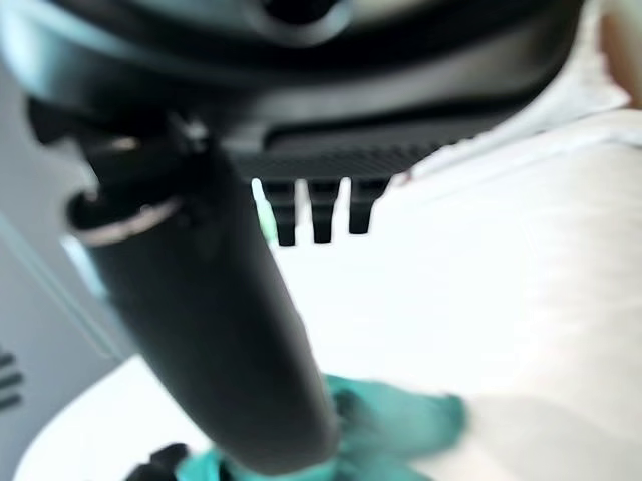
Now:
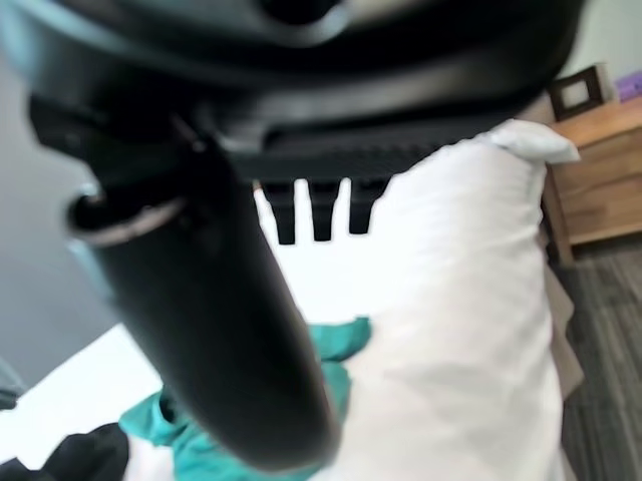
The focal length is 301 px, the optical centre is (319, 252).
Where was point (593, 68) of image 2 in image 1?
out of view
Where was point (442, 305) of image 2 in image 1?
[566, 404]
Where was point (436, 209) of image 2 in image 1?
[551, 238]
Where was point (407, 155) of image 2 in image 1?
on the gripper
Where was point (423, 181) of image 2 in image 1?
[529, 189]
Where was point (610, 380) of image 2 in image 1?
out of view
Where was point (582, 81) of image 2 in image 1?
out of view
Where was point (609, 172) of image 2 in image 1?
out of view
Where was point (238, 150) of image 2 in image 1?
on the gripper
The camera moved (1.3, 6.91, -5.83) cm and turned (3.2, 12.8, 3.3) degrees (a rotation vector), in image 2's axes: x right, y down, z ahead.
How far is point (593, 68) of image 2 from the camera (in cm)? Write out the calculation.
Same point in image 1: out of view, so can't triangulate
Estimated depth ≈ 114.7 cm
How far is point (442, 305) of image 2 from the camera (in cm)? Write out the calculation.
Same point in image 1: (566, 404)
Lens distortion: small
Without the rotation = (566, 404) rotated by (-3.2, -12.8, -3.3) degrees = (482, 391)
Shift in y = 391 - 305 = 86 px
Pixels from centre = 391 - 252 = 139 px
Depth = (focal length × move down - pixels from centre × move ahead) / shift = (301 × 6.91 - 139 × (-5.83)) / 86 = (2079.91 - (-810.37)) / 86 = 2890.28 / 86 = 33.6 cm
